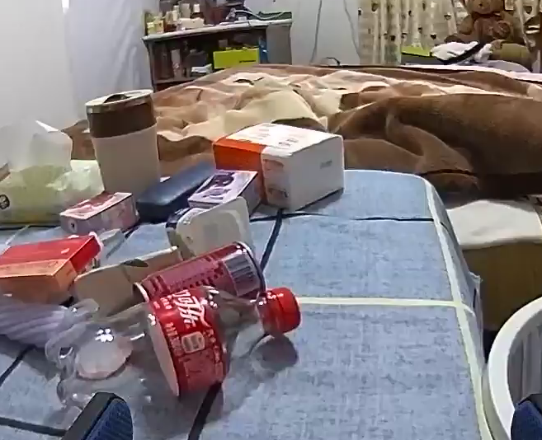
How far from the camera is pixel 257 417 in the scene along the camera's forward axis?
268 millimetres

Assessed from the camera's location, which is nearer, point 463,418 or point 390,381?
point 463,418

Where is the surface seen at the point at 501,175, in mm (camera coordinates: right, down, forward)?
(373, -78, 769)

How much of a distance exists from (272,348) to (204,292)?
0.214 feet

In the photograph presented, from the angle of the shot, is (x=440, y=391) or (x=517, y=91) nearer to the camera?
(x=440, y=391)

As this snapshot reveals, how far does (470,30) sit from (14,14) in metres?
2.127

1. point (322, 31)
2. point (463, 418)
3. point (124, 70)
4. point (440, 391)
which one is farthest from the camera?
point (322, 31)

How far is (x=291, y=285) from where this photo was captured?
1.291 ft

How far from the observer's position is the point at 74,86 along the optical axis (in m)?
2.027

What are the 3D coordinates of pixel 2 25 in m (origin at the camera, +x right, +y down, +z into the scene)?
(-0.980, -0.719, 1.577)

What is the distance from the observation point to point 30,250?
397 millimetres

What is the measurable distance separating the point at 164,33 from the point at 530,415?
269.5cm

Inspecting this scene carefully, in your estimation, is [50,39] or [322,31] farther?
[322,31]

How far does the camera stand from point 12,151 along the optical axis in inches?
24.19

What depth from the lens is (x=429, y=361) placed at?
29.4 centimetres

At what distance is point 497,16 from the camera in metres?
2.303

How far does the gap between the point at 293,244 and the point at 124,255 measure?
165 mm

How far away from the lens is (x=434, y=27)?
249.7 cm

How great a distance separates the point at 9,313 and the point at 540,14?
2721 millimetres

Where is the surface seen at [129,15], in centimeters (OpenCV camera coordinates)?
(-72.5, -104.5, 237.9)

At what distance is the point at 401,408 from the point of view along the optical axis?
0.263 meters

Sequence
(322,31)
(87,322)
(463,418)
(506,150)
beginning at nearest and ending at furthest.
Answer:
(463,418) < (87,322) < (506,150) < (322,31)

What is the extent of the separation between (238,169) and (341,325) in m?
0.278
